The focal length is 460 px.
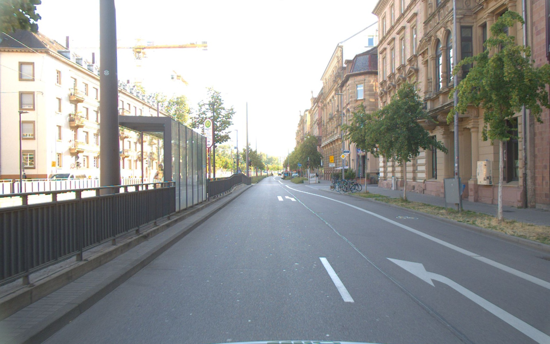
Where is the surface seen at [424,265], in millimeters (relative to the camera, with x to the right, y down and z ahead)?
(2498, 1583, 7993)

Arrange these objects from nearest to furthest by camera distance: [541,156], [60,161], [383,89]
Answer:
[541,156], [383,89], [60,161]

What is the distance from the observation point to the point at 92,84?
65.7 m

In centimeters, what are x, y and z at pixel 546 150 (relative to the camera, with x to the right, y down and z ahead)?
(982, -64, 1703)

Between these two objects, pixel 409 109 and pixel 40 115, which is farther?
pixel 40 115

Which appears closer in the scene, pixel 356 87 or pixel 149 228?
pixel 149 228

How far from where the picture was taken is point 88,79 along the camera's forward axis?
212 feet

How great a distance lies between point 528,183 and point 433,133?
10693 mm

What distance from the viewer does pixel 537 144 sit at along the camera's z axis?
17.6 meters

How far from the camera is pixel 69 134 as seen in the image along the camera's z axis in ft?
192

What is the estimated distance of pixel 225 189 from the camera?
89.1 ft

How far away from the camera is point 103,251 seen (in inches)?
286

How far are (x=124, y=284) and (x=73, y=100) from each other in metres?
58.3

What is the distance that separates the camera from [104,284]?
19.3 feet

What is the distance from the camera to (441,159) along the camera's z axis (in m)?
27.1

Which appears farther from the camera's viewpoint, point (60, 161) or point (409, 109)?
point (60, 161)

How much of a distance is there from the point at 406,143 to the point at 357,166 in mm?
36899

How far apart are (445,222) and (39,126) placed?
162 ft

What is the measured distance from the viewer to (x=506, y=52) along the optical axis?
12.8 meters

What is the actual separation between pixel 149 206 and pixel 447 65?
1908cm

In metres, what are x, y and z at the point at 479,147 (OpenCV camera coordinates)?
(9.51, -0.97, 22.01)

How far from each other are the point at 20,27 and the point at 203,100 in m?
20.6

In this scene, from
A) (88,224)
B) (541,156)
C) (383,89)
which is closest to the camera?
(88,224)
